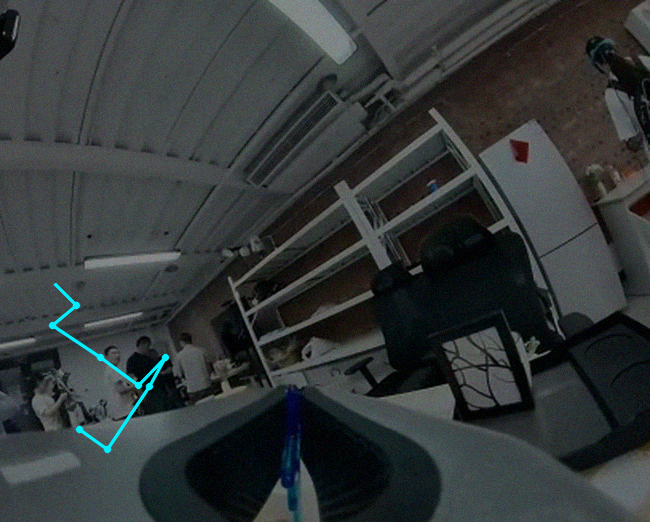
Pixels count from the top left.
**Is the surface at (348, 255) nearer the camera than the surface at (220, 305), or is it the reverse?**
The surface at (348, 255) is closest.

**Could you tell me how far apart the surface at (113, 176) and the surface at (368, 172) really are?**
Somewhere around 2.62 m.

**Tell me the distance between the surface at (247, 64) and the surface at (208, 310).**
I'd say 4.30 m.

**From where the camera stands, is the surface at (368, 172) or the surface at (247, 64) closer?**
I'd say the surface at (247, 64).

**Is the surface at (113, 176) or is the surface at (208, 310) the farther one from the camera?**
The surface at (208, 310).

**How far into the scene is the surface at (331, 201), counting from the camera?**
About 2.91 m from the camera.

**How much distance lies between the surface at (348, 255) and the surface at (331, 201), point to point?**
0.94 m

